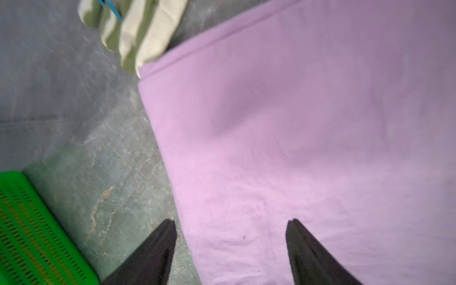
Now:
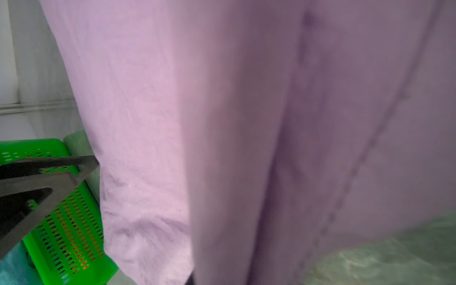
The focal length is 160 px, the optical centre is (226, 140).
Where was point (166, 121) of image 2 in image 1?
[175, 164]
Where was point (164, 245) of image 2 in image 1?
hidden
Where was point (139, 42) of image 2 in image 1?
[159, 118]
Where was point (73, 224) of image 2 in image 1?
[47, 259]
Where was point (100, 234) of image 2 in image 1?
[76, 266]
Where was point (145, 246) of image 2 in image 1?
hidden
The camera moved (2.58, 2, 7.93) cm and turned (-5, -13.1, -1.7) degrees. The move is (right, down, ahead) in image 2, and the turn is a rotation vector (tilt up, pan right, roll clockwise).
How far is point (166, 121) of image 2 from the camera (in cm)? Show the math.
In image 1: (175, 164)
Lens distortion: small
Corrected for the turn = (175, 164) rotated by (5, 13.1, 1.7) degrees = (213, 148)
Disparity in x = 213 − 166 = 47 px
Pixels from centre = 213 − 226 = -13 px
Depth = (focal length × move right − pixels from centre × move ahead) / disparity = (160 × 2.58 − (-13) × 7.93) / 47 = (412.8 − (-103.09)) / 47 = 515.89 / 47 = 11.0 cm
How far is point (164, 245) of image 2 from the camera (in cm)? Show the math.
In image 1: hidden, so can't triangulate
Depth ≈ 13.8 cm
